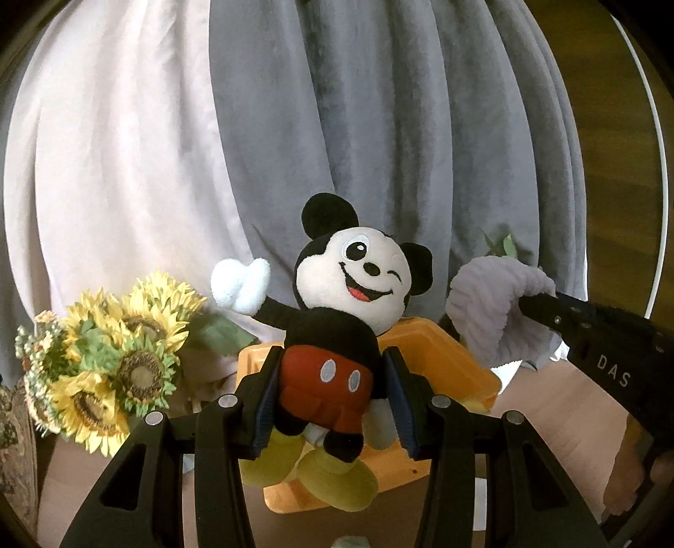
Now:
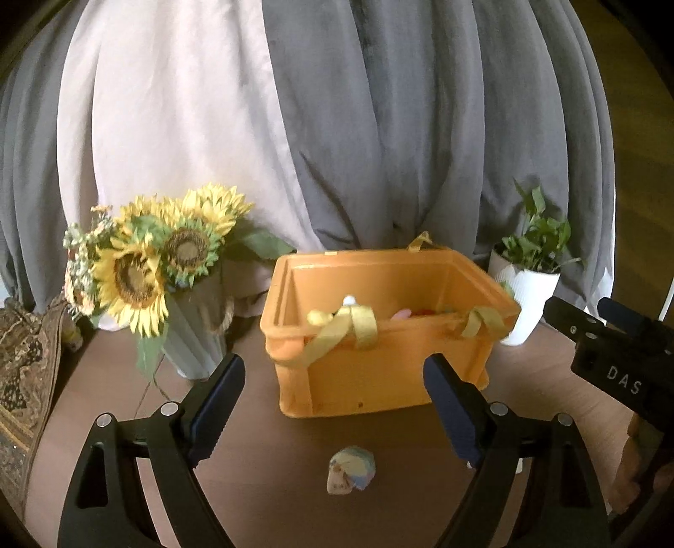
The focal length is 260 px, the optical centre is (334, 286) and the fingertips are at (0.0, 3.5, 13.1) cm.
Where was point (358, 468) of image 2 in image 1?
out of view
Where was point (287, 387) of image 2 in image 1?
[271, 486]
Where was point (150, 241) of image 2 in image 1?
[100, 376]
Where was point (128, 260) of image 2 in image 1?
[82, 394]
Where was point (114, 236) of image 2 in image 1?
[64, 356]
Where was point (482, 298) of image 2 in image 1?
[459, 374]
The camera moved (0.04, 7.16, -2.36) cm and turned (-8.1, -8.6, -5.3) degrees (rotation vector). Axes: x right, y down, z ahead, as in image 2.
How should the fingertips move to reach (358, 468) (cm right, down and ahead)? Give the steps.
Same point in image 1: out of view, so can't triangulate
Depth by eye ≈ 19.9 cm
Right of the camera ≈ 2.3 cm
Down from the camera ≈ 17.0 cm
From the fingertips = (right, down, depth) - fingertips = (2.3, 17.0, 19.9) - (0.0, 3.5, 13.1) = (2.3, 13.5, 6.8) cm
If I closed now, would that point be between the fingertips? no
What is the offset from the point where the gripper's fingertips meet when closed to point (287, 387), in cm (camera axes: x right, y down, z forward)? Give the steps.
Same point in image 1: (271, 486)
Lens distortion: too large to triangulate
Depth by eye ≈ 29.5 cm
Right of the camera ≈ -5.6 cm
Down from the camera ≈ 12.3 cm
From the fingertips = (right, down, depth) - fingertips = (-5.6, 12.3, 29.5) - (0.0, 3.5, 13.1) = (-5.6, 8.8, 16.4) cm
If I closed now, would that point be between the fingertips? no
